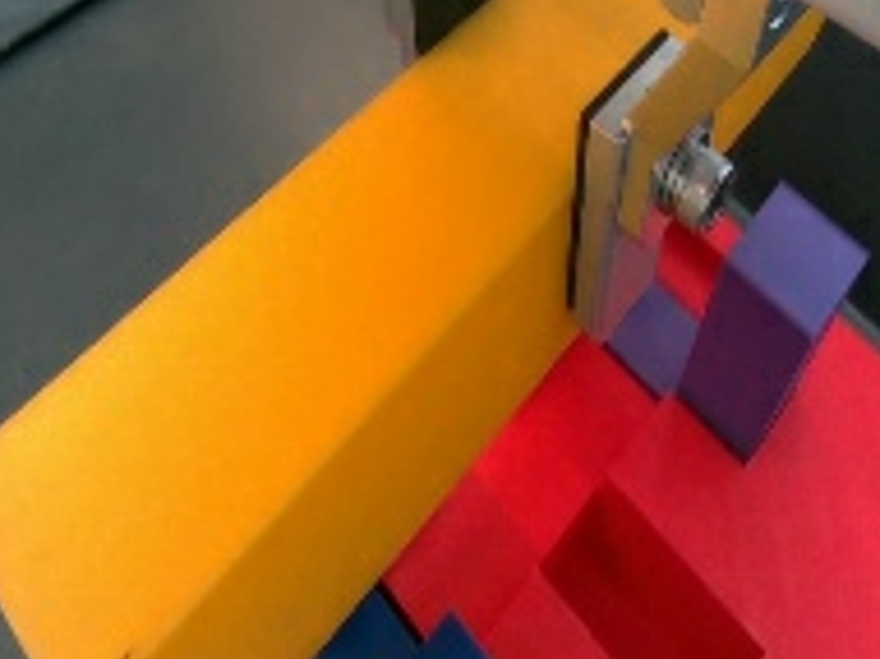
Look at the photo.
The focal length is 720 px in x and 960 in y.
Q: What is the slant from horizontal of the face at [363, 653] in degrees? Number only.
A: 2
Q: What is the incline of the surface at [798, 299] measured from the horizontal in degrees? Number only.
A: 3
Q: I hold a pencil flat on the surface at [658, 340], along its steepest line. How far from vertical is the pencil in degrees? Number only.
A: 87
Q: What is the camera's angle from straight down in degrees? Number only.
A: 34
